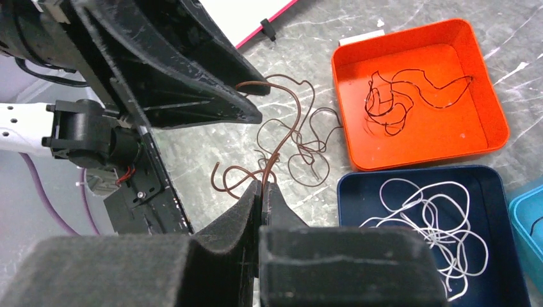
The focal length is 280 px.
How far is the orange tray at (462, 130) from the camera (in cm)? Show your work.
Physical size ≈ 18.5 cm
Edges: (404, 30), (433, 160)
Apparent size = √((433 - 404)² + (160 - 30)²) = 133 px
Depth = focal length × physical size / apparent size = 280 × 18.5 / 133 = 38.9 cm
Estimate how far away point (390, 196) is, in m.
0.38
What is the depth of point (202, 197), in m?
0.45
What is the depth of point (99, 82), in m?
0.16
